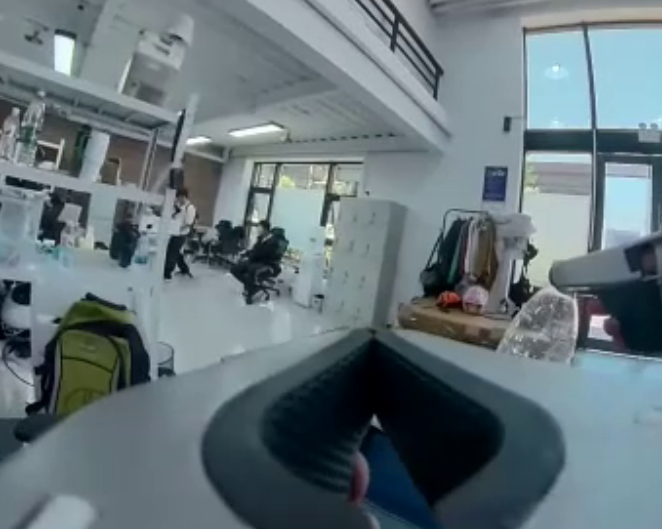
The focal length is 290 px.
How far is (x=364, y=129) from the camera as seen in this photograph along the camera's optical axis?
13.023 ft

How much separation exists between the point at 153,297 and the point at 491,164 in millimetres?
3634

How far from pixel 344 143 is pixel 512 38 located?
3064 mm

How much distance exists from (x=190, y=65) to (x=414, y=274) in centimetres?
372.3

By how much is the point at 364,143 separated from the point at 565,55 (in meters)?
3.266

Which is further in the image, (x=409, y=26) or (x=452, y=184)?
(x=452, y=184)

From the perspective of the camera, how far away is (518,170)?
2.983 meters

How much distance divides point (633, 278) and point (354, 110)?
11.980 ft

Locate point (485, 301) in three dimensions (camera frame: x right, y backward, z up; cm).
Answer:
(142.2, -260.8, -39.9)

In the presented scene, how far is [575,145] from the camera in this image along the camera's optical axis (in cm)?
268.0

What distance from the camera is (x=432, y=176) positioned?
12.176 ft

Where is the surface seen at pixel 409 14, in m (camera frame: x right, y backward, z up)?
(0.949, -2.798, 3.150)

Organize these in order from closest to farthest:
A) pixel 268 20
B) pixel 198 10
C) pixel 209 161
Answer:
pixel 268 20
pixel 198 10
pixel 209 161

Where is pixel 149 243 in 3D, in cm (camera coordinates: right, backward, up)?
(-92.7, -143.0, 7.3)

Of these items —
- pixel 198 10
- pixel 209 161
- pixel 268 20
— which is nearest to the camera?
pixel 268 20

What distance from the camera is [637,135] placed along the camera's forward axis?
216.9cm

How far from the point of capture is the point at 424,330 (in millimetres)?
2511

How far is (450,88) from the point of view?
11.201ft

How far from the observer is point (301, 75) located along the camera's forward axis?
8.374 ft

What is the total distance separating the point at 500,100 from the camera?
9.858 ft

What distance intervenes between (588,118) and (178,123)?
4.243m

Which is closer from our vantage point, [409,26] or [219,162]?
[409,26]

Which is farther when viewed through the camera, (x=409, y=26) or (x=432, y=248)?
(x=432, y=248)
